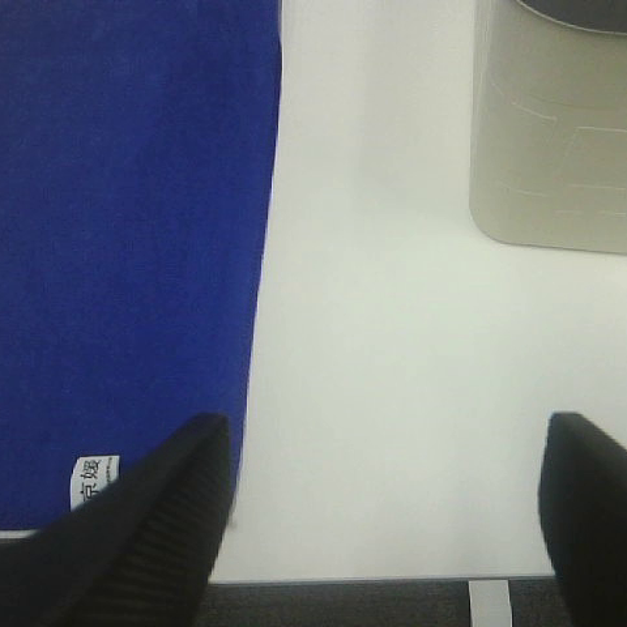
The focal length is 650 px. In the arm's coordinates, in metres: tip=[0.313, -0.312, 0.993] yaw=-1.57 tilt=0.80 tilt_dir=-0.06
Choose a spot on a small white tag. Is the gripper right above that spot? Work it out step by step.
Small white tag: pixel (96, 470)
Spot straight below the gripper: (347, 553)
Error right in the image: about -0.141 m
Error up in the image: about 0.043 m
Image right, in the arm's axes = (cos(yaw), sin(yaw)) = (cos(-1.57), sin(-1.57)) = (0.001, -1.000)
Image up, in the arm's axes = (-sin(yaw), cos(yaw)) = (1.000, 0.001)
Move = error right * image right + error up * image up = -0.141 * (0.001, -1.000) + 0.043 * (1.000, 0.001) = (0.043, 0.141) m
New position = tip + move = (0.313, -0.312) + (0.043, 0.141) = (0.356, -0.171) m
Length of the move = sqrt(0.043^2 + 0.141^2) = 0.147 m
Lined up (within 0.02 m)? 0.147 >= 0.02, so no
